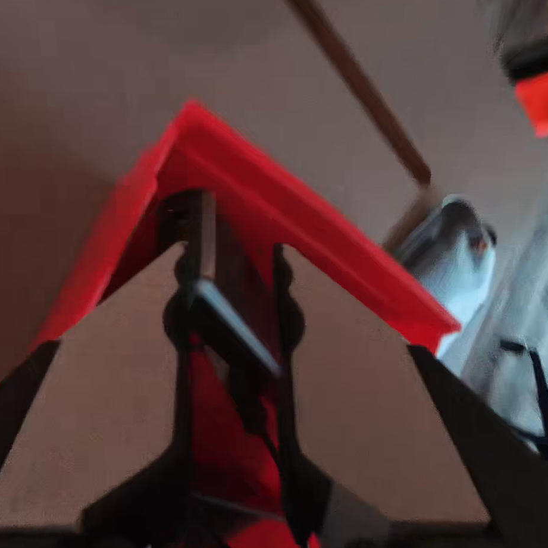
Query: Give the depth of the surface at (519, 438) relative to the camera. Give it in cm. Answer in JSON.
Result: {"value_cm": 7.8}
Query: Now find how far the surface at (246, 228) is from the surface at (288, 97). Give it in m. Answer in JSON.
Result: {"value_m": 0.134}
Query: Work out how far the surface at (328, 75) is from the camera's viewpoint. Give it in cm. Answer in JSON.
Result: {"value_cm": 37.0}
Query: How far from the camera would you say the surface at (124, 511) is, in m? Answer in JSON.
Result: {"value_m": 0.064}
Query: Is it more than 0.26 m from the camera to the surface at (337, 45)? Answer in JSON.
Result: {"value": true}
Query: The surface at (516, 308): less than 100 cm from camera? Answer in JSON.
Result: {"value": false}
